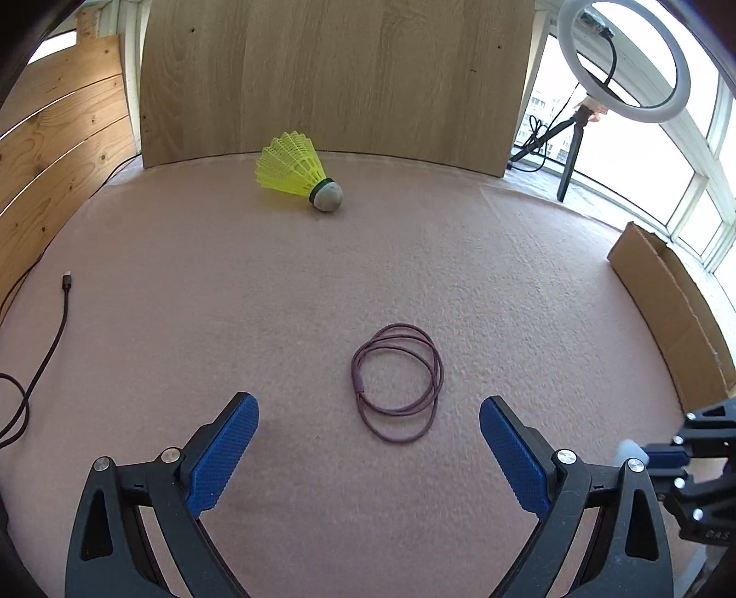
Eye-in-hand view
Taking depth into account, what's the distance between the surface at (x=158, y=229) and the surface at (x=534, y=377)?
I get 0.32 m.

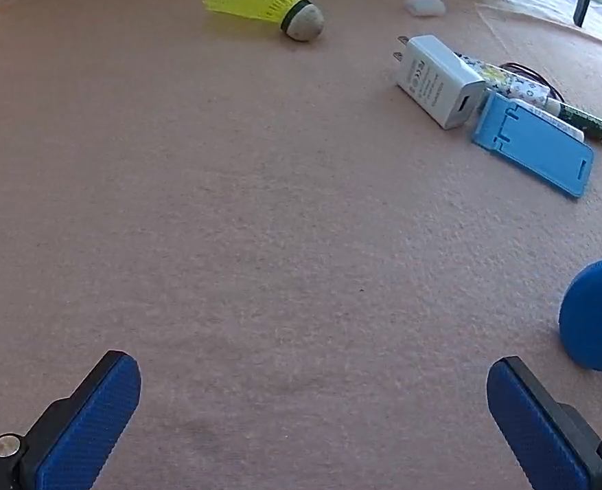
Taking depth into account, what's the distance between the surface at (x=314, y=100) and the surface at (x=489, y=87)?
I get 0.12 m.

